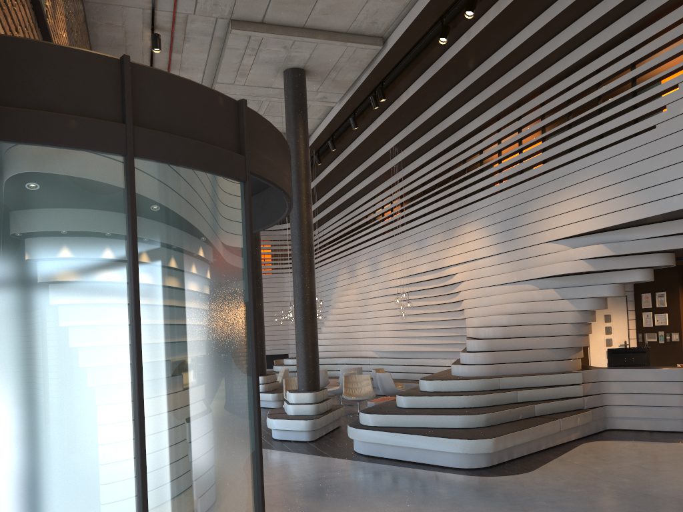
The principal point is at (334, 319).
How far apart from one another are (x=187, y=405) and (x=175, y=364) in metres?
0.18

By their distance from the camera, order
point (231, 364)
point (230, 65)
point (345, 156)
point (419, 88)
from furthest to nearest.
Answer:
point (345, 156)
point (419, 88)
point (230, 65)
point (231, 364)

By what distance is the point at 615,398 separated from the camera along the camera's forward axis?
8732 millimetres

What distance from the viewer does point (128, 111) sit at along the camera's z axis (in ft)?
7.52

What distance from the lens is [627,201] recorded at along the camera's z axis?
751cm

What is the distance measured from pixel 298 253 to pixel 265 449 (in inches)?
124

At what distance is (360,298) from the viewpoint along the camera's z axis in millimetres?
16723

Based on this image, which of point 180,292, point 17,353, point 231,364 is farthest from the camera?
point 231,364

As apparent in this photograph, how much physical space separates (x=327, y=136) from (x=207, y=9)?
16.8 ft

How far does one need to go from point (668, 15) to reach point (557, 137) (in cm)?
211

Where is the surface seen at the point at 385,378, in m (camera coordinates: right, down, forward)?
(1.05, 1.20, 12.04)

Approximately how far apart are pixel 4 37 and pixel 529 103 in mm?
8776

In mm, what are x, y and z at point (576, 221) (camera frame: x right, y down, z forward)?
(3452, -1407, 8389)

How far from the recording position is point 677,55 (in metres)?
6.85

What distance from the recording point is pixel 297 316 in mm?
9583

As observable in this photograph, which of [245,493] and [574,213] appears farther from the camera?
[574,213]

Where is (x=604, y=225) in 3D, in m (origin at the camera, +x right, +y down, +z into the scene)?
(3.62, -1.27, 7.89)

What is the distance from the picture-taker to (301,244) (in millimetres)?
9563

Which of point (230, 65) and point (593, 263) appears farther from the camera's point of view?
point (230, 65)

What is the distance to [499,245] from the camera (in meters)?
10.2

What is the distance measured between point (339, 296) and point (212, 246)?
15.7 m

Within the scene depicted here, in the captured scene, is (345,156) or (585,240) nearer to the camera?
(585,240)

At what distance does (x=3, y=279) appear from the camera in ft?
6.76
